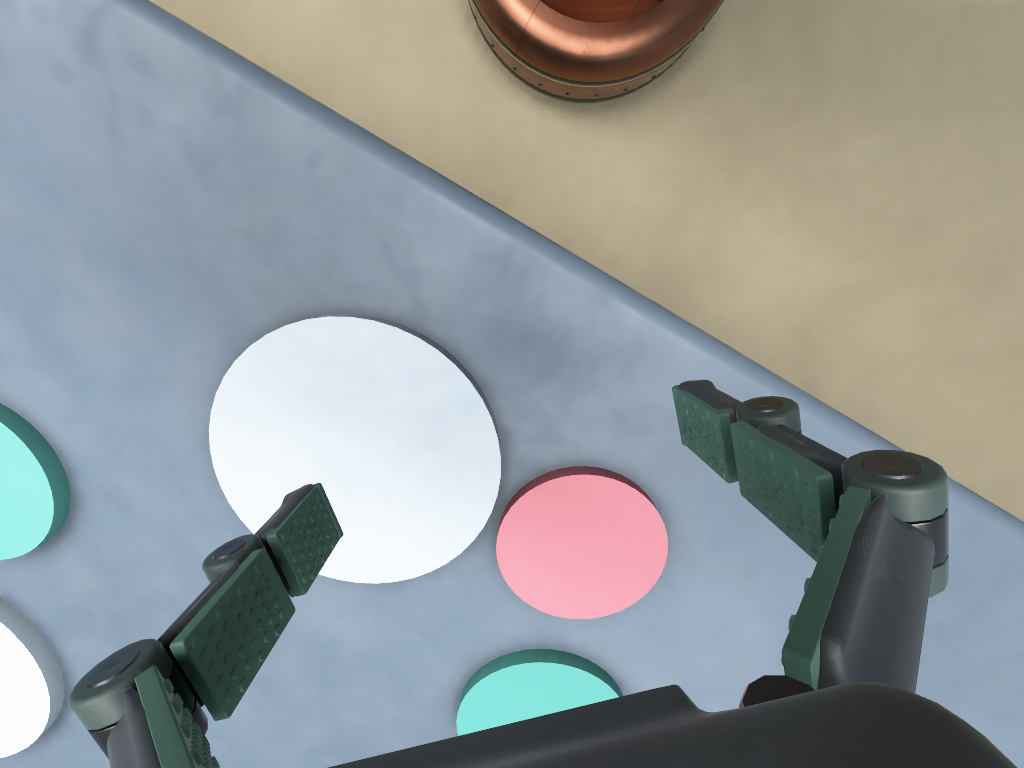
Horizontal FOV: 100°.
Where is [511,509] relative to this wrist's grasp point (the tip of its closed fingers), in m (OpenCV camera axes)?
(0.004, 0.048, 0.103)

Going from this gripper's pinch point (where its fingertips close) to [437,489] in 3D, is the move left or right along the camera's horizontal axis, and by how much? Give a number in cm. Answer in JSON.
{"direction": "left", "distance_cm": 4.2}

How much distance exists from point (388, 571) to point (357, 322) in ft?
0.546

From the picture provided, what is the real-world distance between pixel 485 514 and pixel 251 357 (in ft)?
0.547

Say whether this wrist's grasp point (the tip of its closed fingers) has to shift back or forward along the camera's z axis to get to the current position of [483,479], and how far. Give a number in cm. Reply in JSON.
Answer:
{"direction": "forward", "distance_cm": 9.8}

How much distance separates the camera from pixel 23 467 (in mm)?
274

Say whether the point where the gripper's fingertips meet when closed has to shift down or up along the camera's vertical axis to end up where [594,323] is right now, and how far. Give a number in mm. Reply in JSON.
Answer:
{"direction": "up", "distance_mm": 65}

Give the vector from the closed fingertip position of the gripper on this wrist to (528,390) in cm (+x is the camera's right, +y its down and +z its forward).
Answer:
(1.4, -2.7, 9.2)

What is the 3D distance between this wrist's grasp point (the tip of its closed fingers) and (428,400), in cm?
9.7

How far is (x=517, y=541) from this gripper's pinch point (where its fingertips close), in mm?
131

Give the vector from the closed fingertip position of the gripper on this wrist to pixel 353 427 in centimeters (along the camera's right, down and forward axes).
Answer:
(-9.1, -0.4, 9.1)

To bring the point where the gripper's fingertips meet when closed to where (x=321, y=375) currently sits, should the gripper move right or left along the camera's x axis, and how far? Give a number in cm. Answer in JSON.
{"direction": "left", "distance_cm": 10.6}

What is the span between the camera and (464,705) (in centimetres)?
32.1

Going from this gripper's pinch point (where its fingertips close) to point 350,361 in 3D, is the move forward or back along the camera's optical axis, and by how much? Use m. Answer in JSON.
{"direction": "forward", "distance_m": 0.079}

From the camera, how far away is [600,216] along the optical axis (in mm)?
1020

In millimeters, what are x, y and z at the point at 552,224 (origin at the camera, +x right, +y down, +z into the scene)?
(97, -380, 1028)

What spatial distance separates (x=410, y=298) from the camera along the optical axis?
0.806 feet

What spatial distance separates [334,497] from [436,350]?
0.118 metres

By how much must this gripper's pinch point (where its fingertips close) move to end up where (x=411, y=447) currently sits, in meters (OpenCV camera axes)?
(-0.057, 0.008, 0.093)

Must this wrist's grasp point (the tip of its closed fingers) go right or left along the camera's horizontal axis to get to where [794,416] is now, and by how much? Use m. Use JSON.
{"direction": "right", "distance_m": 0.081}
